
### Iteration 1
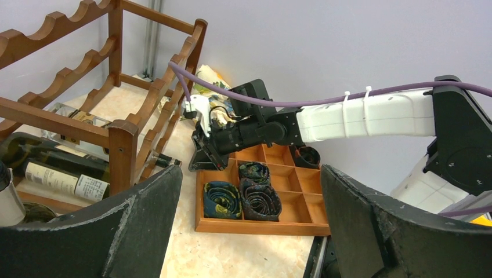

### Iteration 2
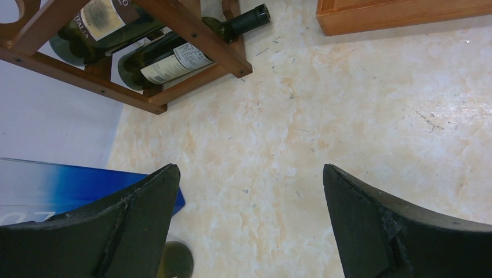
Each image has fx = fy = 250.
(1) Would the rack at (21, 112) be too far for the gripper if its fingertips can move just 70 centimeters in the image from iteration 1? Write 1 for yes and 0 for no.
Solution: 0
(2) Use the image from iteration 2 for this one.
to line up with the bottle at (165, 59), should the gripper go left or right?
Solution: Left.
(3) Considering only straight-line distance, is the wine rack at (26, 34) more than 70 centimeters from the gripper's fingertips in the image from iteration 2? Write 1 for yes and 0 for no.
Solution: 0
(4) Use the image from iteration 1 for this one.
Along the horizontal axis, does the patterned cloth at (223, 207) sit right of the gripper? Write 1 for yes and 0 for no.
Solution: 0
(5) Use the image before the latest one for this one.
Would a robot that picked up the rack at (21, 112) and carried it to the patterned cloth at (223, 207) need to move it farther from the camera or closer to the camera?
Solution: Farther.
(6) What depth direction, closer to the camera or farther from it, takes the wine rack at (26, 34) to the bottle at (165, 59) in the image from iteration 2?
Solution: Farther.
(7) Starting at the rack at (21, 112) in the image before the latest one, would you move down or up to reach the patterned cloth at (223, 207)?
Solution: Down.
